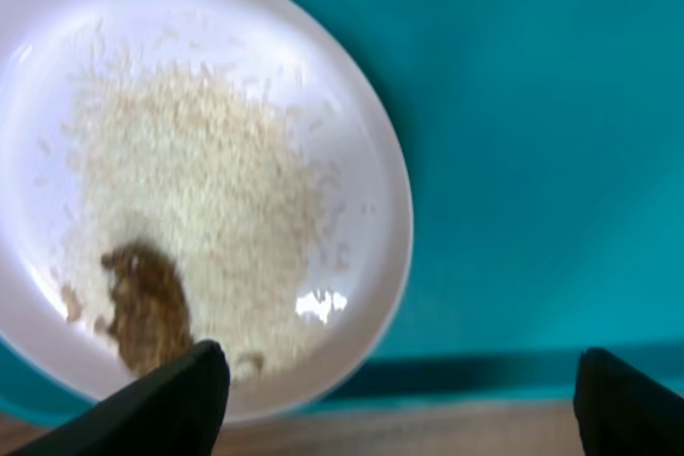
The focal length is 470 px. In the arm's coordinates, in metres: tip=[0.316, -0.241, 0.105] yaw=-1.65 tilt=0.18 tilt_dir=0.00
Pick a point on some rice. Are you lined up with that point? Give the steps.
Rice: at (197, 180)
Spot straight below the gripper: (404, 227)
Gap right in the picture ≈ -0.081 m
Gap up in the picture ≈ 0.017 m
Picture right, in the arm's axes = (cos(yaw), sin(yaw)) = (cos(-1.65), sin(-1.65)) = (-0.079, -0.997)
Picture up, in the arm's axes = (-sin(yaw), cos(yaw)) = (0.997, -0.079)
Move = gap right * picture right + gap up * picture up = -0.081 * (-0.079, -0.997) + 0.017 * (0.997, -0.079) = (0.023, 0.079) m
Goal = tip + move = (0.316, -0.241) + (0.023, 0.079) = (0.339, -0.162) m
Distance to move = sqrt(0.023^2 + 0.079^2) = 0.082 m
Lined up (within 0.02 m)? 0.082 >= 0.02, so no
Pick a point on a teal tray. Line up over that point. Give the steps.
Teal tray: at (619, 77)
Spot straight below the gripper: (404, 227)
Gap right in the picture ≈ 0.080 m
Gap up in the picture ≈ 0.056 m
Picture right, in the arm's axes = (cos(yaw), sin(yaw)) = (cos(-1.65), sin(-1.65)) = (-0.079, -0.997)
Picture up, in the arm's axes = (-sin(yaw), cos(yaw)) = (0.997, -0.079)
Move = gap right * picture right + gap up * picture up = 0.080 * (-0.079, -0.997) + 0.056 * (0.997, -0.079) = (0.050, -0.084) m
Goal = tip + move = (0.316, -0.241) + (0.050, -0.084) = (0.366, -0.325) m
Distance to move = sqrt(0.050^2 + (-0.084)^2) = 0.098 m
Already lined up (within 0.02 m)? 0.098 >= 0.02, so no
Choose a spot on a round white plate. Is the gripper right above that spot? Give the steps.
Round white plate: at (152, 3)
Spot straight below the gripper: (404, 227)
Gap right in the picture ≈ -0.090 m
Gap up in the picture ≈ 0.080 m
Picture right, in the arm's axes = (cos(yaw), sin(yaw)) = (cos(-1.65), sin(-1.65)) = (-0.079, -0.997)
Picture up, in the arm's axes = (-sin(yaw), cos(yaw)) = (0.997, -0.079)
Move = gap right * picture right + gap up * picture up = -0.090 * (-0.079, -0.997) + 0.080 * (0.997, -0.079) = (0.087, 0.083) m
Goal = tip + move = (0.316, -0.241) + (0.087, 0.083) = (0.403, -0.158) m
Distance to move = sqrt(0.087^2 + 0.083^2) = 0.120 m
Lined up (within 0.02 m)? 0.120 >= 0.02, so no
